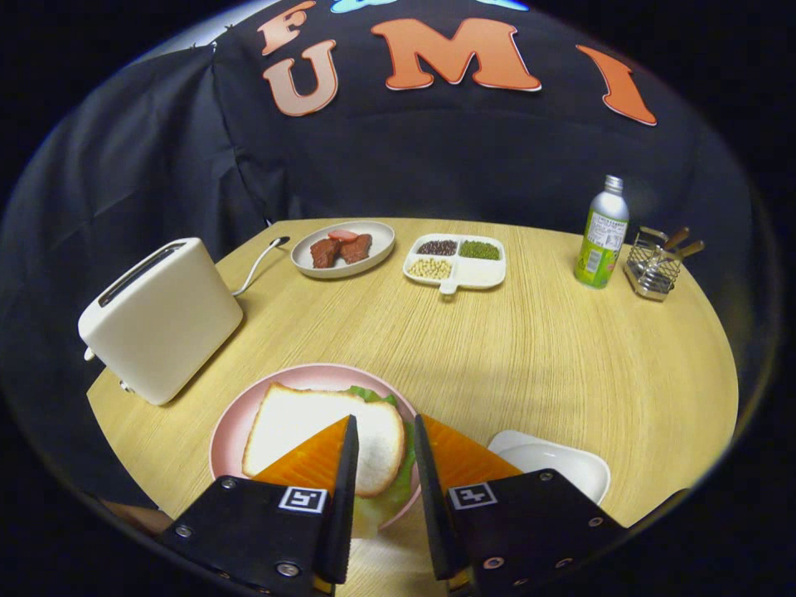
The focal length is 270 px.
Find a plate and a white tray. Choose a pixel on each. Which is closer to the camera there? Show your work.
Plate: pixel (362, 226), depth ≈ 55.7 cm
White tray: pixel (477, 274), depth ≈ 37.5 cm
Comparison: 37.5 < 55.7
Closer to the camera: white tray
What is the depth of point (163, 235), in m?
0.679
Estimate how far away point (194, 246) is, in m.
0.265
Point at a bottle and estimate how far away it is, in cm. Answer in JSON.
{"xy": [602, 239], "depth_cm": 26.1}
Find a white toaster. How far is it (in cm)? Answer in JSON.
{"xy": [163, 316], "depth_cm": 24.0}
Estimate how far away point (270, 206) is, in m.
0.873
